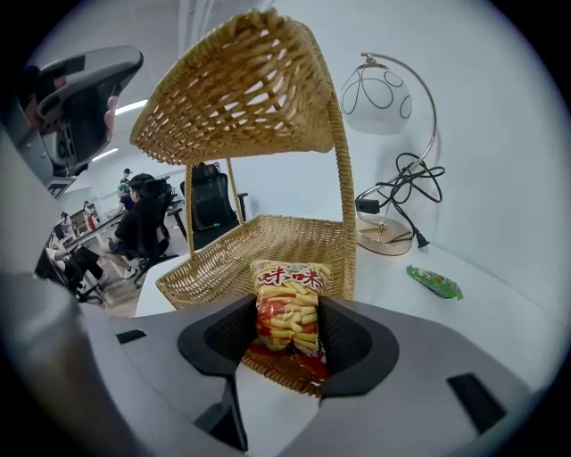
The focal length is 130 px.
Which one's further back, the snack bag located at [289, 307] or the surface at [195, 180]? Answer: The surface at [195, 180].
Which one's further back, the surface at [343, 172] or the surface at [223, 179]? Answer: The surface at [223, 179].
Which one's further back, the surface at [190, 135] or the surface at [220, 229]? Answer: The surface at [220, 229].
